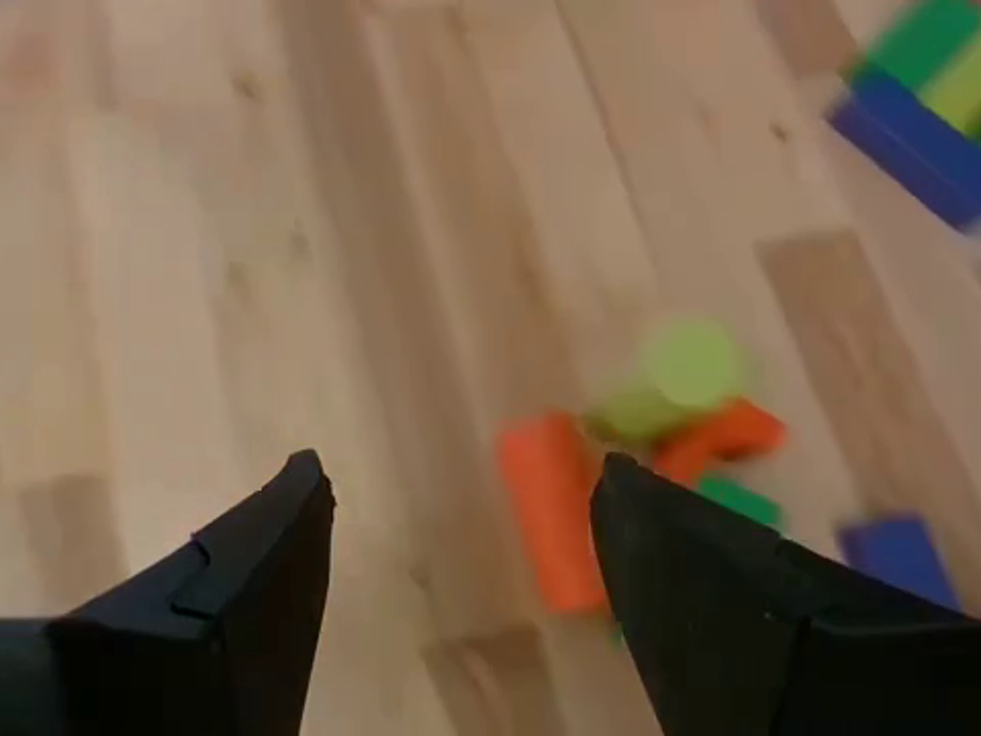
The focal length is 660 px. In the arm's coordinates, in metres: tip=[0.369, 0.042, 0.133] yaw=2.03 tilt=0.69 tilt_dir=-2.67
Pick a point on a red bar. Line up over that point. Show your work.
Red bar: pixel (552, 516)
Where the gripper would land: (433, 553)
Gap right in the picture ~ 0.037 m
Gap up in the picture ~ 0.010 m
Picture right, in the arm's axes = (cos(yaw), sin(yaw)) = (cos(2.03), sin(2.03)) = (-0.443, 0.896)
Picture up, in the arm's axes = (-sin(yaw), cos(yaw)) = (-0.896, -0.443)
Move = gap right * picture right + gap up * picture up = 0.037 * (-0.443, 0.896) + 0.010 * (-0.896, -0.443) = (-0.025, 0.029) m
Goal = tip + move = (0.369, 0.042) + (-0.025, 0.029) = (0.344, 0.071) m
Distance to move = sqrt((-0.025)**2 + 0.029**2) = 0.038 m
Lined up already (within 0.02 m)? 0.038 >= 0.02, so no
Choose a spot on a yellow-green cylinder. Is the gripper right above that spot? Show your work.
Yellow-green cylinder: pixel (689, 364)
Where the gripper would land: (433, 553)
Gap right in the picture ~ 0.073 m
Gap up in the picture ~ 0.049 m
Picture right, in the arm's axes = (cos(yaw), sin(yaw)) = (cos(2.03), sin(2.03)) = (-0.443, 0.896)
Picture up, in the arm's axes = (-sin(yaw), cos(yaw)) = (-0.896, -0.443)
Move = gap right * picture right + gap up * picture up = 0.073 * (-0.443, 0.896) + 0.049 * (-0.896, -0.443) = (-0.076, 0.044) m
Goal = tip + move = (0.369, 0.042) + (-0.076, 0.044) = (0.293, 0.086) m
Distance to move = sqrt((-0.076)**2 + 0.044**2) = 0.088 m
Lined up (within 0.02 m)? 0.088 >= 0.02, so no
